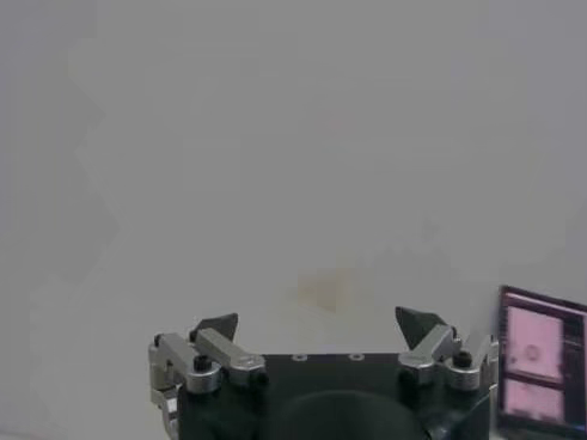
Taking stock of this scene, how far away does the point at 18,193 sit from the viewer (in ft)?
2.20

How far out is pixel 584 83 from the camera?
85.0cm

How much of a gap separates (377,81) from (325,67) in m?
0.11

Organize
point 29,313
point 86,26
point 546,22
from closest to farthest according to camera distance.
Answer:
point 29,313 → point 86,26 → point 546,22

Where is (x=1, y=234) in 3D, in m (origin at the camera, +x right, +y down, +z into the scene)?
(-0.483, 0.025, 0.654)

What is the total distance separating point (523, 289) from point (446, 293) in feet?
0.53

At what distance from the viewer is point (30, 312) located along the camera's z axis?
2.081 ft

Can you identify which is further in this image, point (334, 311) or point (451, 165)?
point (451, 165)

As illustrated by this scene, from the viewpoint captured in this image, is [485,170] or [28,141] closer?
[28,141]

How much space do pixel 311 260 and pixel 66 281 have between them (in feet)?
1.36

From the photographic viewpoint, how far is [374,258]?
72.2cm

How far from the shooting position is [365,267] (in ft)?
2.35

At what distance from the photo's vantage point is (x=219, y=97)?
2.425 feet

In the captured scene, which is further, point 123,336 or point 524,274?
point 524,274

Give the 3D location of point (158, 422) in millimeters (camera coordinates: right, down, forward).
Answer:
(-217, 325, 627)

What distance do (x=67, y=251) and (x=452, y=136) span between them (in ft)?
2.44

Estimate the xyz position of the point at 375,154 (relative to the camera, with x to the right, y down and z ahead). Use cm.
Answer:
(15.9, -12.5, 75.9)

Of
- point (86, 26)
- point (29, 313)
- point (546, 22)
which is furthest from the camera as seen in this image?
point (546, 22)

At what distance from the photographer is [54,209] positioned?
2.214 feet

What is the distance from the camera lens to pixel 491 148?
79.6 centimetres

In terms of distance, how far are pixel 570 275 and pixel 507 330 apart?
0.19m

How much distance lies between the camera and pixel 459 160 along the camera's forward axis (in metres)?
0.78

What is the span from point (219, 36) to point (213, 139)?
21.0cm
